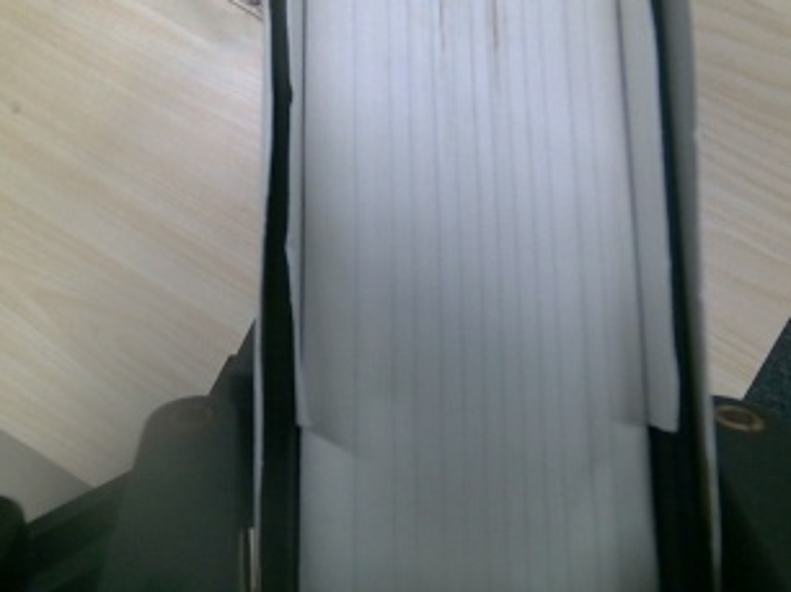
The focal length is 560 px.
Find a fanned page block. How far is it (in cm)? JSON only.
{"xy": [479, 244], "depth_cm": 7.0}
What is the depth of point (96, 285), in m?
0.292
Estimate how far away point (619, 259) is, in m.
0.070
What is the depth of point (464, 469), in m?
0.068
